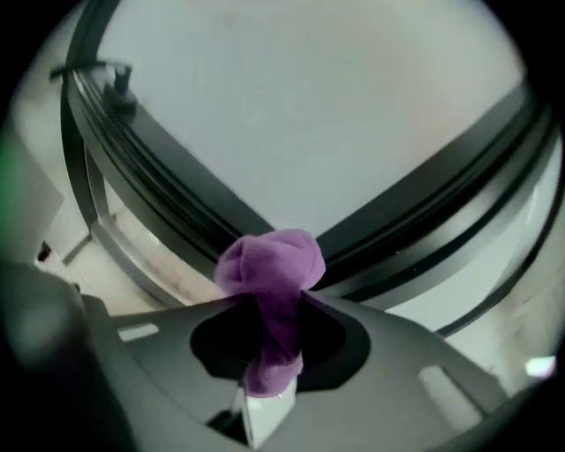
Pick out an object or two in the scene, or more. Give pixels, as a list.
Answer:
- purple cloth (269,265)

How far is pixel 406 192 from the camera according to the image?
0.526 feet
